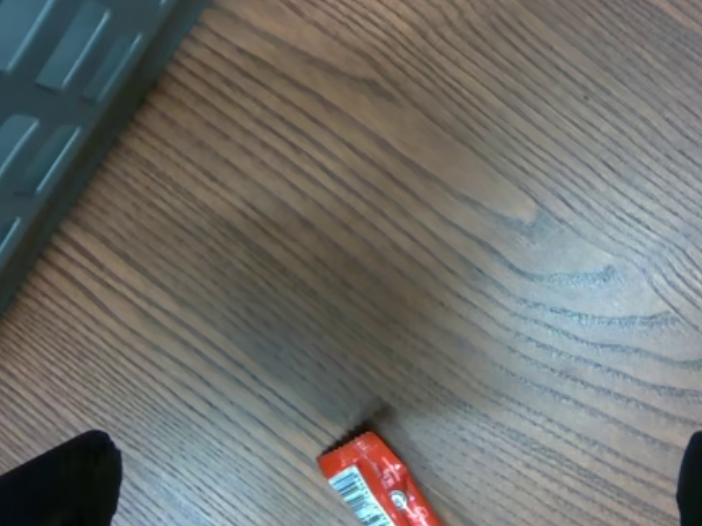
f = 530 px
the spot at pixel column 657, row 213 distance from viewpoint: 20.1 cm
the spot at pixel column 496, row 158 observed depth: 20.9 cm
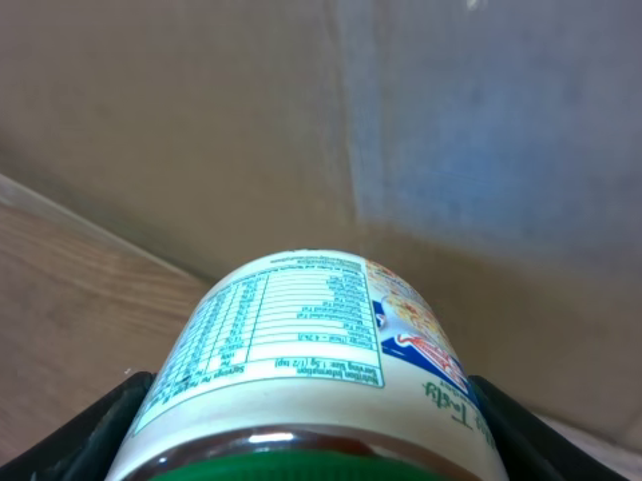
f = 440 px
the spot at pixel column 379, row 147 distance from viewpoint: 17.7 cm
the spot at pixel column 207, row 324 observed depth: 8.5 cm
